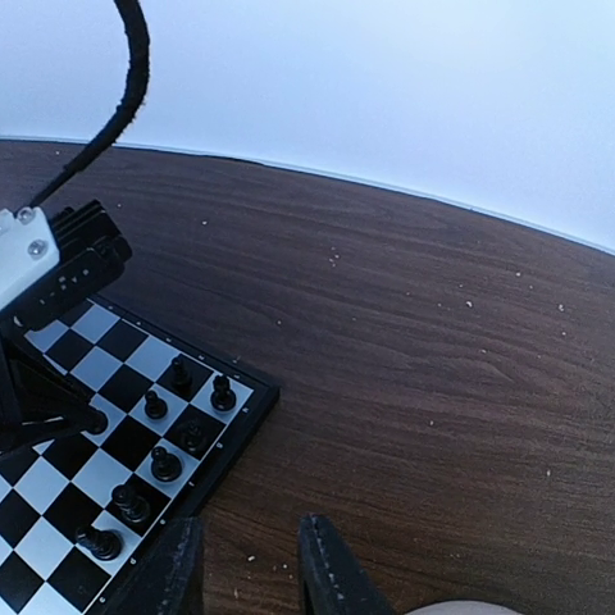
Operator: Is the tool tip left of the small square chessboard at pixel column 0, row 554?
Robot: no
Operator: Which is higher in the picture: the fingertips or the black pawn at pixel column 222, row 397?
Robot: The black pawn at pixel column 222, row 397 is higher in the picture.
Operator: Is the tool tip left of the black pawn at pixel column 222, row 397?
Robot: no
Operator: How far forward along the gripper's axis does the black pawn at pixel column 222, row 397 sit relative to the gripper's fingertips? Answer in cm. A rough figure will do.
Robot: About 18 cm along the axis.
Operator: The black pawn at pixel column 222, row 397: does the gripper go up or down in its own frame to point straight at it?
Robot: You'd move down.
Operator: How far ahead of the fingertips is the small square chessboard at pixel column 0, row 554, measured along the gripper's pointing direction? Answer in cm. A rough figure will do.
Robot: Estimated 7 cm.
